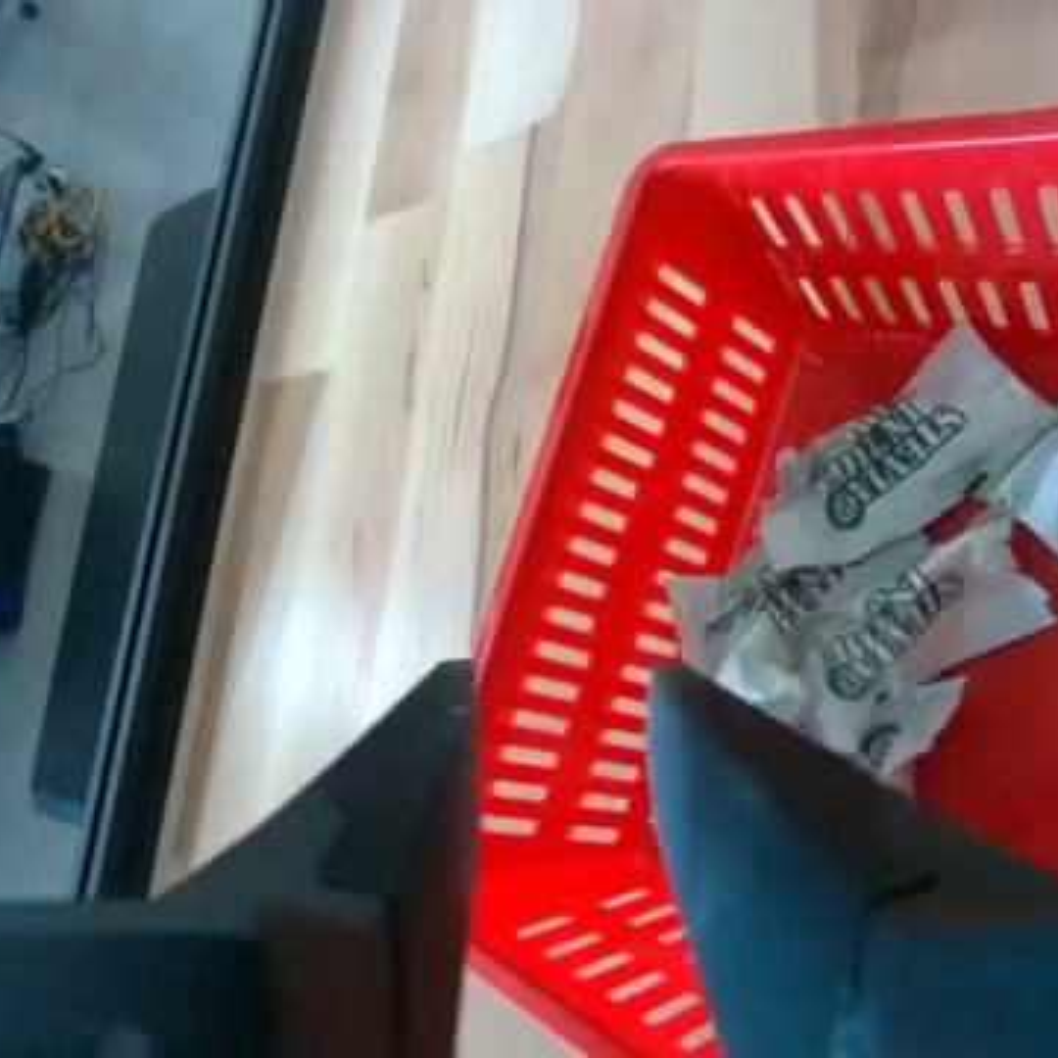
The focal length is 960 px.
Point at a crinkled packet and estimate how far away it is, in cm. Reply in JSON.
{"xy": [886, 471], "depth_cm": 18.4}
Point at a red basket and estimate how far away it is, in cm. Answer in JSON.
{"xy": [806, 248], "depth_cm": 17.9}
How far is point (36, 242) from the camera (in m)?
2.784
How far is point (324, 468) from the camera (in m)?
0.318
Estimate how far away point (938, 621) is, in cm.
17.1
